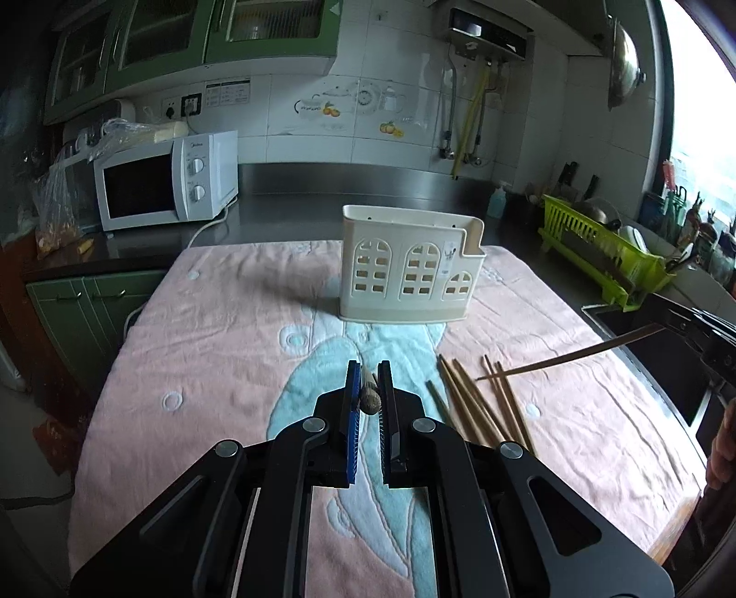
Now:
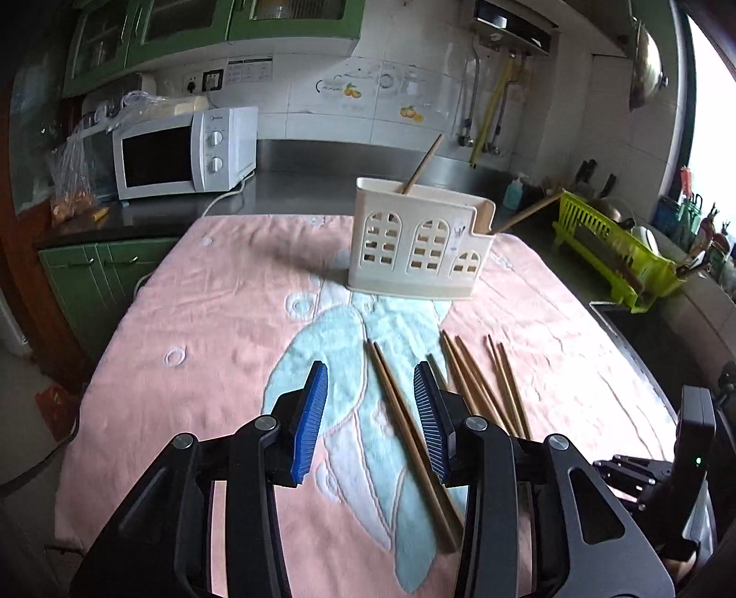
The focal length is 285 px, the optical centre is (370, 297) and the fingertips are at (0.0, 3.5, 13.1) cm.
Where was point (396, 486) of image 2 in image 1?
[407, 516]
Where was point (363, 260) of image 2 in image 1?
[354, 289]
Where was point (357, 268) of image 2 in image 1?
[349, 298]
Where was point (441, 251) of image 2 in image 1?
[432, 275]
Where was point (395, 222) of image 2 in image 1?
[385, 250]
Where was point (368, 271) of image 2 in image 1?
[360, 300]
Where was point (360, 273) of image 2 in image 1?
[352, 302]
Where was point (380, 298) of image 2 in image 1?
[374, 326]
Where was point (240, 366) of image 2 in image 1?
[239, 407]
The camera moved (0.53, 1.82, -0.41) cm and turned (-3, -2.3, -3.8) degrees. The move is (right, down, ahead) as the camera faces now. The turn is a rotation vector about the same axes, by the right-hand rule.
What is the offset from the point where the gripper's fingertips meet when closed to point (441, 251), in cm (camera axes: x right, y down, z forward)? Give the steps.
Same point in image 1: (432, 275)
Lens distortion: too large to triangulate
Depth by eye: about 35.8 cm
Right of the camera: about 9.1 cm
Down from the camera: about -6.0 cm
Offset = (right, down, depth) - fingertips = (9.1, -6.0, 35.8) - (0.0, 3.5, 13.1) = (9.1, -9.5, 22.7) cm
If I closed now, would that point be between the fingertips? no
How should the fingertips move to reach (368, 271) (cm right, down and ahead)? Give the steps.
Same point in image 1: (360, 300)
Lens distortion: small
With the camera's turn undone = (360, 300) rotated by (3, 2.3, 3.8) degrees = (372, 285)
Parallax in y = 285 - 271 = 14 px
Pixels from centre = 285 - 297 = -12 px
Depth = (focal length * move down - pixels from centre * move ahead) / parallax = (285 * 1.82 - (-12) * (-0.41)) / 14 = (518.7 - 4.92) / 14 = 513.78 / 14 = 36.7 cm
Right of the camera = (x - centre x) * depth / focal length = (368 - 370) * 36.7 / 285 = -0.3 cm
Down from the camera = (y - centre y) * depth / focal length = (271 - 297) * 36.7 / 285 = -3.3 cm
Offset = (right, down, depth) - fingertips = (-0.3, -3.3, 36.7) - (0.0, 3.5, 13.1) = (-0.3, -6.8, 23.6) cm
If I closed now, would that point be between the fingertips? no
